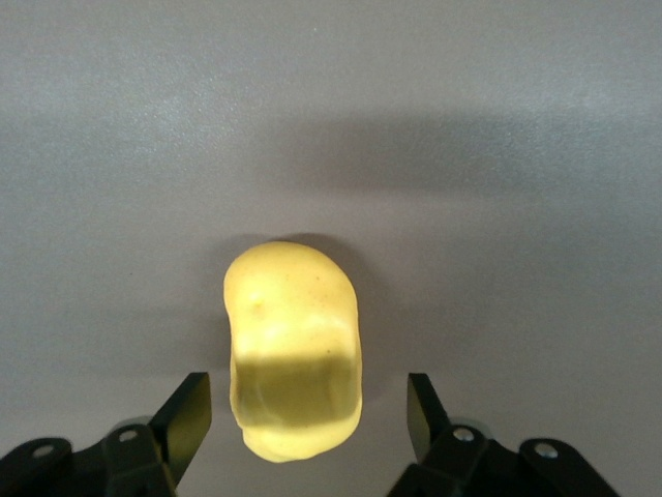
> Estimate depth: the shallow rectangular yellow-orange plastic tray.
I don't see the shallow rectangular yellow-orange plastic tray anywhere in the frame.
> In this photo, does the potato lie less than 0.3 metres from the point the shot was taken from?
Yes
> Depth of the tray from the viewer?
I don't see any tray in this image.
